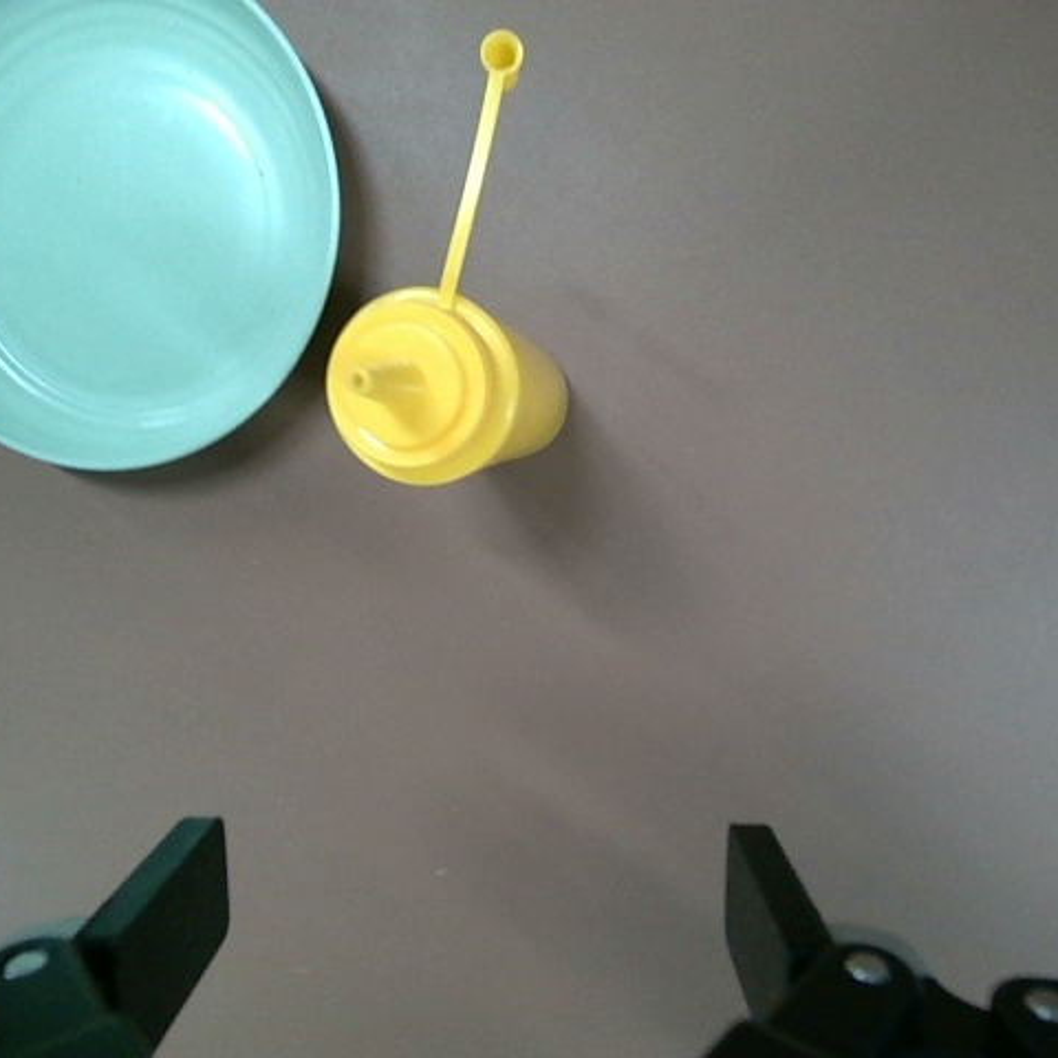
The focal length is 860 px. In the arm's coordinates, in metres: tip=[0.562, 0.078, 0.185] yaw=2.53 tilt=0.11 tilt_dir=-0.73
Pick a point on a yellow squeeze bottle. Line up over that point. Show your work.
Yellow squeeze bottle: at (439, 395)
Going straight down, the gripper lands at: (561, 631)
Offset right in the picture ≈ -0.015 m
Offset up in the picture ≈ 0.087 m
Picture right, in the arm's axes = (cos(yaw), sin(yaw)) = (cos(2.53), sin(2.53)) = (-0.819, 0.574)
Picture up, in the arm's axes = (-sin(yaw), cos(yaw)) = (-0.574, -0.819)
Move = offset right × picture right + offset up × picture up = -0.015 × (-0.819, 0.574) + 0.087 × (-0.574, -0.819) = (-0.038, -0.080) m
Goal = tip + move = (0.562, 0.078) + (-0.038, -0.080) = (0.524, -0.002) m
Distance to move = √((-0.038)² + (-0.080)²) = 0.089 m
Already lined up (within 0.02 m)? 0.089 ≥ 0.02, so no
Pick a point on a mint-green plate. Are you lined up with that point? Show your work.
Mint-green plate: at (98, 186)
Going straight down, the gripper lands at: (561, 631)
Offset right in the picture ≈ -0.189 m
Offset up in the picture ≈ 0.184 m
Picture right, in the arm's axes = (cos(yaw), sin(yaw)) = (cos(2.53), sin(2.53)) = (-0.819, 0.574)
Picture up, in the arm's axes = (-sin(yaw), cos(yaw)) = (-0.574, -0.819)
Move = offset right × picture right + offset up × picture up = -0.189 × (-0.819, 0.574) + 0.184 × (-0.574, -0.819) = (0.049, -0.259) m
Goal = tip + move = (0.562, 0.078) + (0.049, -0.259) = (0.611, -0.181) m
Distance to move = √(0.049² + (-0.259)²) = 0.264 m
Lined up (within 0.02 m)? 0.264 ≥ 0.02, so no
